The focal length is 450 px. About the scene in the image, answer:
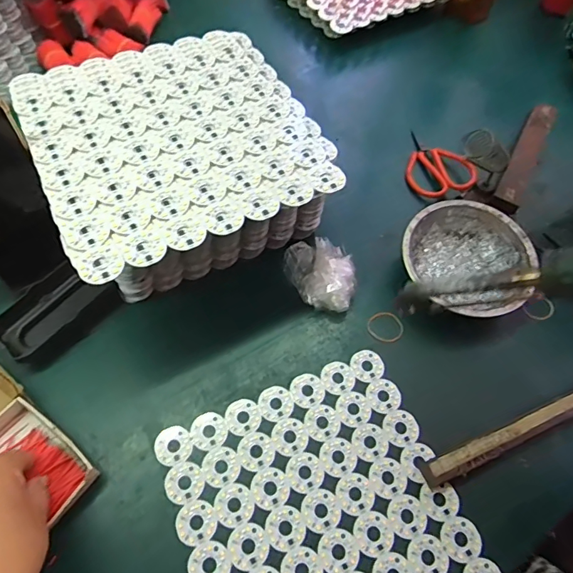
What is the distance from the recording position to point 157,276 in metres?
0.423

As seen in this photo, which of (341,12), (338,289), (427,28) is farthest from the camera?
(427,28)

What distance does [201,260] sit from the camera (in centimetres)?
42.9

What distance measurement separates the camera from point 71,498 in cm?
33.5

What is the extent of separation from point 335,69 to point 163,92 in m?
0.393

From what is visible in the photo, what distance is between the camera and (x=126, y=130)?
37.5 centimetres

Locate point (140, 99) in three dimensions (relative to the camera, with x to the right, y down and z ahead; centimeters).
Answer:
(-12.8, -16.3, 39.4)

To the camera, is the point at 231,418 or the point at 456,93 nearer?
the point at 231,418

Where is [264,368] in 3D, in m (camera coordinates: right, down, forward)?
(-0.020, 0.076, 0.415)

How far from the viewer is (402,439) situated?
388 millimetres

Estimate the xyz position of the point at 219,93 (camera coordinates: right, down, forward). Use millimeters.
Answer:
(-61, -175, 407)

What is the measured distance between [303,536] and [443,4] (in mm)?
743

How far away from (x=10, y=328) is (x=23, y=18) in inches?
15.91

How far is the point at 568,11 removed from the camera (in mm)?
656

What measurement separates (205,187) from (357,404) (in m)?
0.227

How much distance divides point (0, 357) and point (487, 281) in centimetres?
40.2

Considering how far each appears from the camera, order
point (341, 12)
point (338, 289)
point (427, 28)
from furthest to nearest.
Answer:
point (427, 28) > point (341, 12) > point (338, 289)

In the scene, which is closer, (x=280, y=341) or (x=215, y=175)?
(x=215, y=175)

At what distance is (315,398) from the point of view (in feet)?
1.318

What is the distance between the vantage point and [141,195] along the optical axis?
34.3 centimetres

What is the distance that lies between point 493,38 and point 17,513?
2.851 ft

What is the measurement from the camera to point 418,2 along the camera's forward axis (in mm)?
646

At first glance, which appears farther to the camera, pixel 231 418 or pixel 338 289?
pixel 338 289
